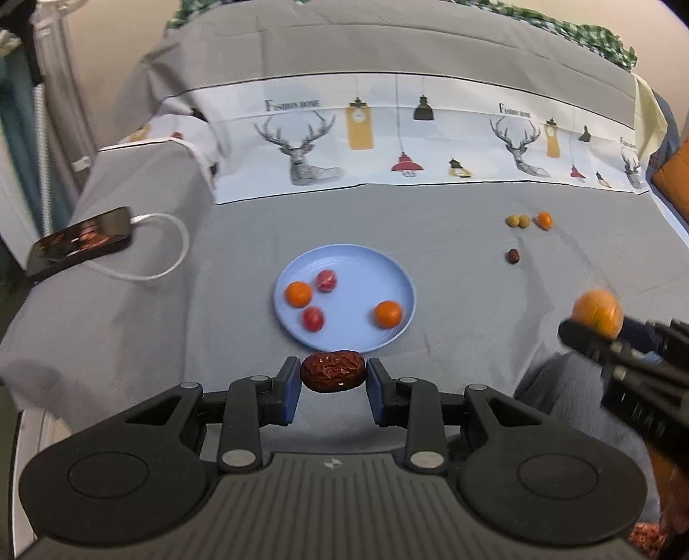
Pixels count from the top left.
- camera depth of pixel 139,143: 48.4 centimetres.
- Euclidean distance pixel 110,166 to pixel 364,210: 50.2 centimetres.
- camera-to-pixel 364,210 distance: 62.5 centimetres.
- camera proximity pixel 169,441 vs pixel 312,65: Pixel 169,441.
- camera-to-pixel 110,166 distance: 44.6 centimetres.
